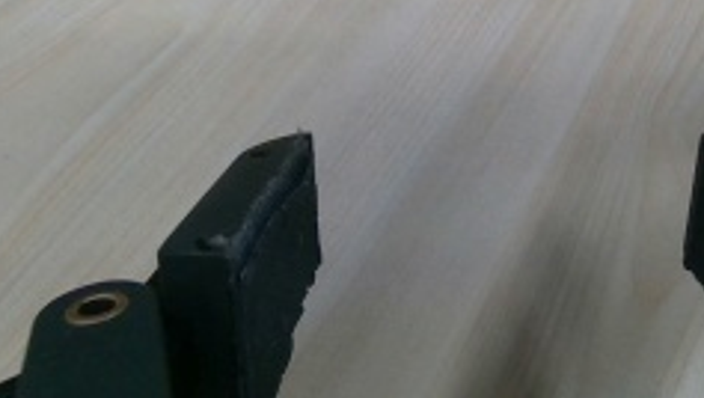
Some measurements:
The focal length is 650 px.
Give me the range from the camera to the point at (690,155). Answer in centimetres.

16.9

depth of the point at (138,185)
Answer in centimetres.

18.5

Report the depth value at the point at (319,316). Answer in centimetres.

16.1

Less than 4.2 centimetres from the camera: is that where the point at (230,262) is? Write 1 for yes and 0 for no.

0

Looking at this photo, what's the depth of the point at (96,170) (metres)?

0.189

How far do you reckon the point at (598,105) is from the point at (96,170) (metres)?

0.143

